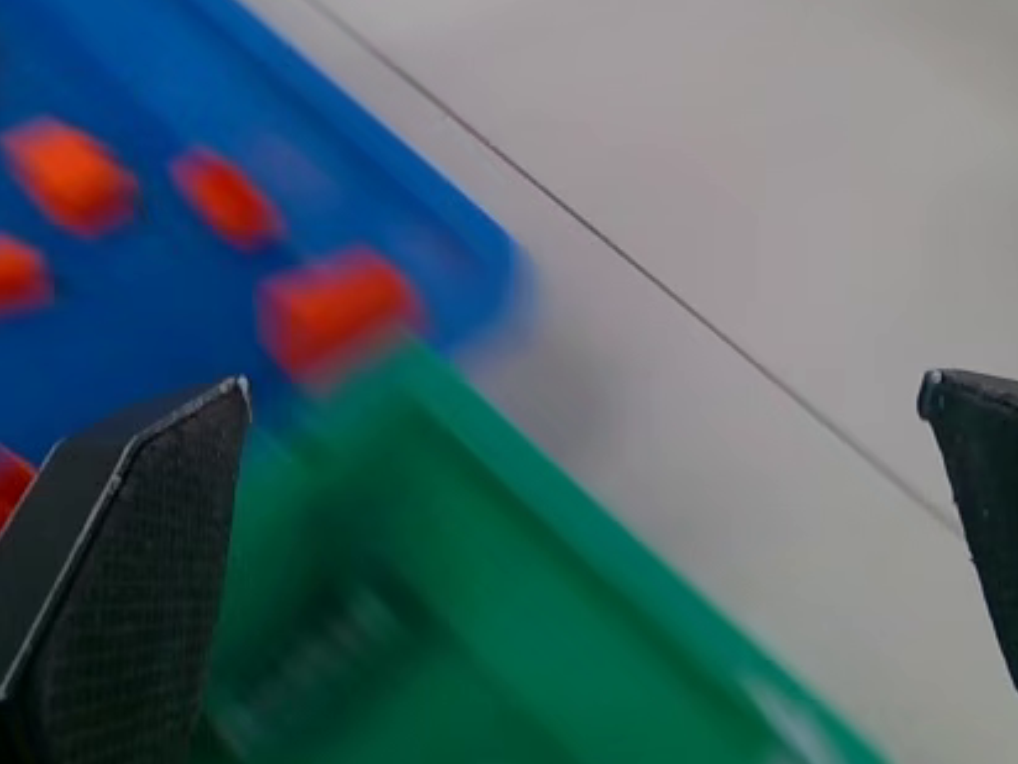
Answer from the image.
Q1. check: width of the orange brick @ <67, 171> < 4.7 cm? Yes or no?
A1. yes

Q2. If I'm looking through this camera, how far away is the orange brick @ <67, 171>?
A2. 29.9 cm

